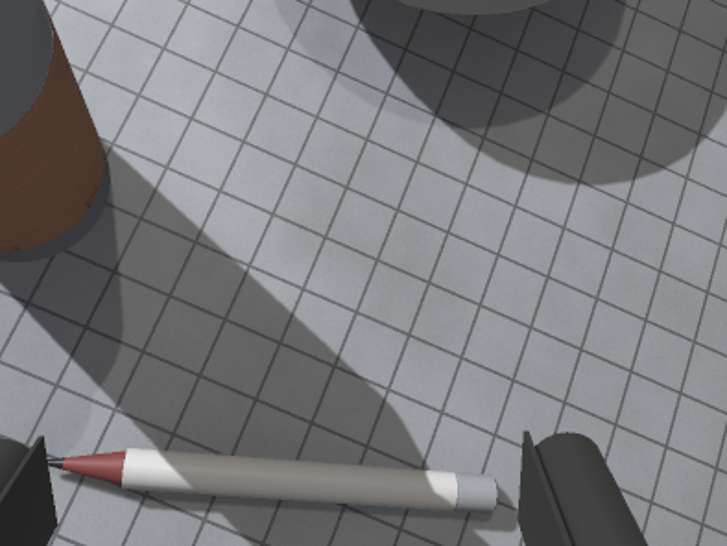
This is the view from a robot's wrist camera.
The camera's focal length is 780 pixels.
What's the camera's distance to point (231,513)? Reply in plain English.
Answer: The estimated depth of point (231,513) from the camera is 21.8 cm.
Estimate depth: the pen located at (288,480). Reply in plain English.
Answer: From the lens, the pen located at (288,480) is about 21.2 cm away.
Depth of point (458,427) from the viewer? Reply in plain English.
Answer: The z-distance from the camera to point (458,427) is 23.4 cm.
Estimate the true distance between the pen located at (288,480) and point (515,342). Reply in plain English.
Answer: Straight-line distance, the pen located at (288,480) to point (515,342): 8.0 cm.
